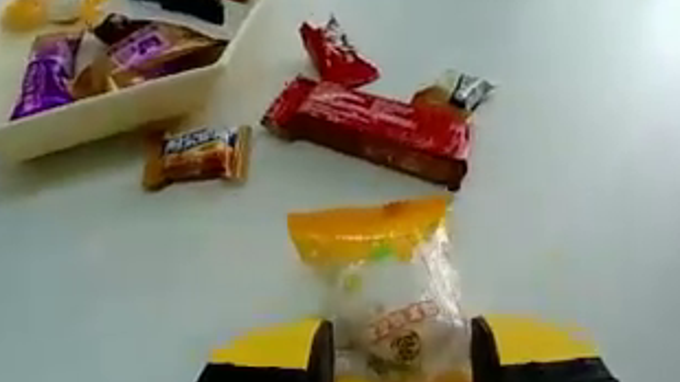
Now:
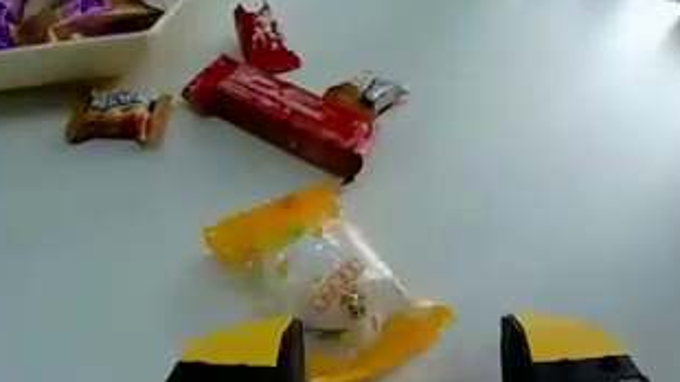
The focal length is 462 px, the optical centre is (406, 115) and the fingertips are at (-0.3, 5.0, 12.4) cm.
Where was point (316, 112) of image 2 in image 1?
[407, 121]
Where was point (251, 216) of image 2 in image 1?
[359, 241]
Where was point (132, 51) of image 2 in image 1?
[200, 87]
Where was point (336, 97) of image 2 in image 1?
[425, 102]
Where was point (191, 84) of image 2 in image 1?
[270, 111]
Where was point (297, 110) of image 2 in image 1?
[387, 122]
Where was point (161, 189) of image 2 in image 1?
[252, 225]
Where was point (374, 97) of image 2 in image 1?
[463, 97]
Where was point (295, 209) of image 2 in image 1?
[398, 227]
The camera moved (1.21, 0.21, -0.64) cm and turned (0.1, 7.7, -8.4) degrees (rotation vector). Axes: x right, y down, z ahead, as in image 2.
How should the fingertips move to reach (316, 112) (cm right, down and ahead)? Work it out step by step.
Same point in image 1: (407, 121)
Lens distortion: small
Without the rotation = (407, 121) rotated by (-0.1, -7.7, 8.4) degrees = (344, 117)
Shift in x = 344 − 316 = 28 px
Pixels from centre = 344 − 406 = -62 px
Depth = (focal length × move right − pixels from centre × move ahead) ÷ shift = (462 × 1.21 − (-62) × (-0.64)) ÷ 28 = (559.02 − 39.68) ÷ 28 = 519.34 ÷ 28 = 18.5 cm
Right of the camera = (x − centre x) × depth ÷ focal length = (316 − 406) × 18.5 ÷ 462 = -3.6 cm
Down from the camera = (y − centre y) × depth ÷ focal length = (112 − 115) × 18.5 ÷ 462 = -0.1 cm
From the fingertips = (right, down, depth) − fingertips = (-3.6, -0.1, 18.5) − (-0.3, 5.0, 12.4) = (-3.3, -5.1, 6.1) cm
Would the fingertips close on that exact spot? no
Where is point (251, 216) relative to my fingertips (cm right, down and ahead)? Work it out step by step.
Same point in image 1: (359, 241)
Lens distortion: too large to triangulate
Depth by eye ≈ 14.2 cm
Right of the camera ≈ -5.1 cm
Down from the camera ≈ 3.3 cm
From the fingertips = (right, down, depth) − fingertips = (-5.1, 3.3, 14.2) − (-0.3, 5.0, 12.4) = (-4.8, -1.7, 1.8) cm
Would the fingertips close on that exact spot? no
